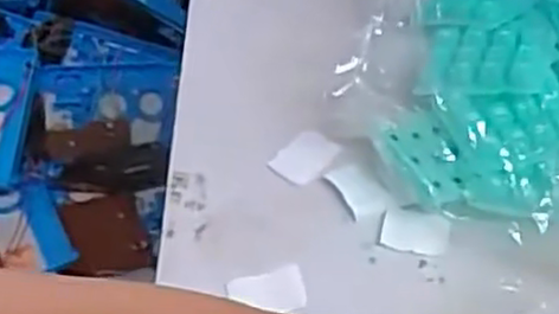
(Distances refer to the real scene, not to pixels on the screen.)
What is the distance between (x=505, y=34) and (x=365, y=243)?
12.0cm

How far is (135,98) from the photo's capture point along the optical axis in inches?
31.76

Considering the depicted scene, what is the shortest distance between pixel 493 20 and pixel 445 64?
1.37 inches

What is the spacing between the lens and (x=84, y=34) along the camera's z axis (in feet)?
2.936

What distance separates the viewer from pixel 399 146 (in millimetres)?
352

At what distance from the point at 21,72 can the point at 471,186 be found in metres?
0.518

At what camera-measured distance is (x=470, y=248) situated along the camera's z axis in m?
0.342

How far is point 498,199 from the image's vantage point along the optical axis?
13.41 inches

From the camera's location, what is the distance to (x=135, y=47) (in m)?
0.892

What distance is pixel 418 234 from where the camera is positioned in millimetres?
351

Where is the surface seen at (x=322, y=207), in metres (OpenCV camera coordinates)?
(0.019, 0.022, 0.362)

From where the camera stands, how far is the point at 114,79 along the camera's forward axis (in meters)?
0.805

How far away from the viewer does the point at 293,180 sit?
0.374 meters

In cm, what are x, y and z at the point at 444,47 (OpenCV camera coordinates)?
(7.9, -5.2, 38.7)

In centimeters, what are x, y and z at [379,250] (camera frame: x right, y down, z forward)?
(4.3, 4.0, 35.0)
